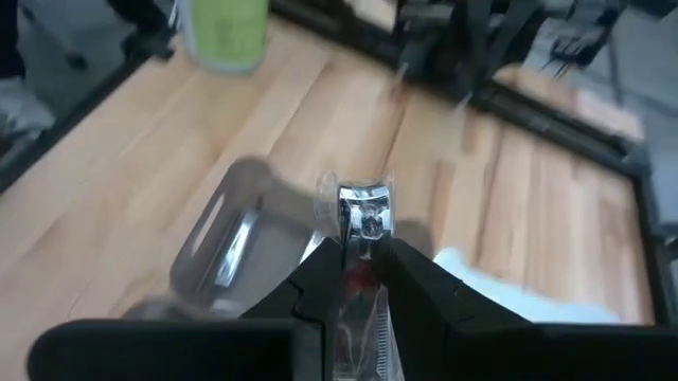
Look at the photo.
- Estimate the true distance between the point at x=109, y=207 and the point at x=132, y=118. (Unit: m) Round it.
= 0.12
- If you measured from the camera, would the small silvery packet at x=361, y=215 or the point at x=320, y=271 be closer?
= point at x=320, y=271
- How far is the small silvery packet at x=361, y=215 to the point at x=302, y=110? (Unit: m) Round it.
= 0.39
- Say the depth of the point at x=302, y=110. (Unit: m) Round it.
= 0.47
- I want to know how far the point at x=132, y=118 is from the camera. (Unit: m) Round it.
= 0.40
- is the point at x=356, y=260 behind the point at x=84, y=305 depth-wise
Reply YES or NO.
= NO
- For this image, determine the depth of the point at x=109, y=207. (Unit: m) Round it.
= 0.34
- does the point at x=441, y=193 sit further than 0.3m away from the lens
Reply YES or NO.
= YES
